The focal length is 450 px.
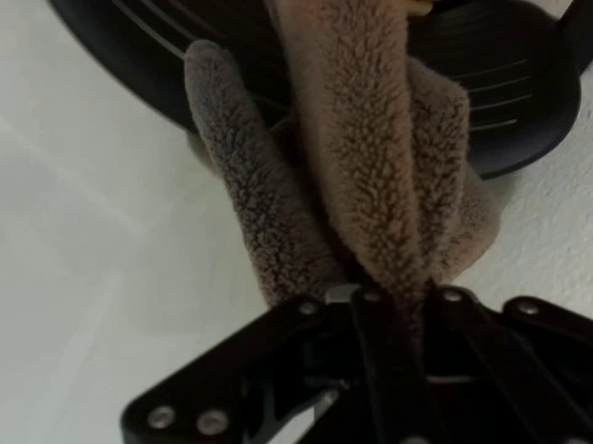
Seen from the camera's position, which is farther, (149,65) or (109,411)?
(109,411)

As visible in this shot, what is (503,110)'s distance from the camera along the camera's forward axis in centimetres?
36.9

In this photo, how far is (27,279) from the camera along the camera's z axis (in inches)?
37.69

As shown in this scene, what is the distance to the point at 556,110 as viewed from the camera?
0.354 m

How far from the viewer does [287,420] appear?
0.113 meters

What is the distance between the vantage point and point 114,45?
337mm

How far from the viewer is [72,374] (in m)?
0.941

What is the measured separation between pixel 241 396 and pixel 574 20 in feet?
1.653

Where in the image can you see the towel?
[367,141]

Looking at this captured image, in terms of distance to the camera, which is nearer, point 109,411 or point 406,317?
point 406,317

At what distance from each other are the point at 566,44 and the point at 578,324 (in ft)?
1.356

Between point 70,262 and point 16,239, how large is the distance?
0.117 metres

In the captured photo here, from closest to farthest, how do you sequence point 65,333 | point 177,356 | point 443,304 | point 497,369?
point 497,369
point 443,304
point 177,356
point 65,333

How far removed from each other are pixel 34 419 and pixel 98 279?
0.317 m

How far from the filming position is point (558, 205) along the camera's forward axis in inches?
15.28

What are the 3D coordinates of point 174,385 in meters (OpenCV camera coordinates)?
(-0.024, 0.033, 0.092)

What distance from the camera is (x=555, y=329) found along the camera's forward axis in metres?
0.109

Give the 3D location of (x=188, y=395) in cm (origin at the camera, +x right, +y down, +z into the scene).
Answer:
(-2.1, 3.4, 8.9)
